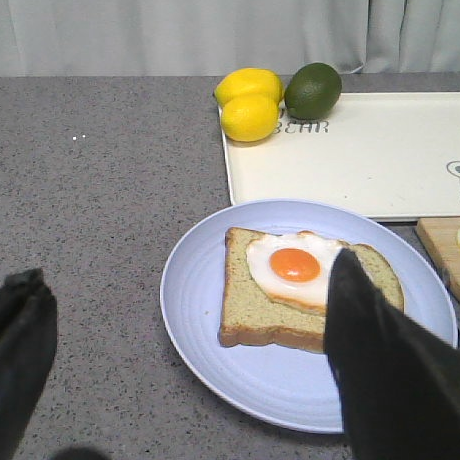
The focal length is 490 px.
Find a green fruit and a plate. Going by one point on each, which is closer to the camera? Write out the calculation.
Green fruit: at (313, 91), depth ≈ 61.4 cm
Plate: at (284, 386), depth ≈ 35.3 cm
Depths: 35.3 < 61.4
Closer to the camera: plate
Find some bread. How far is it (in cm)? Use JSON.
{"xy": [255, 321], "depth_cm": 37.0}
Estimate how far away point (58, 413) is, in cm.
33.8
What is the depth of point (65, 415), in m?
0.337
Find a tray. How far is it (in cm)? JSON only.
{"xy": [393, 156], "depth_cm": 58.4}
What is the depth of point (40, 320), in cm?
9.6
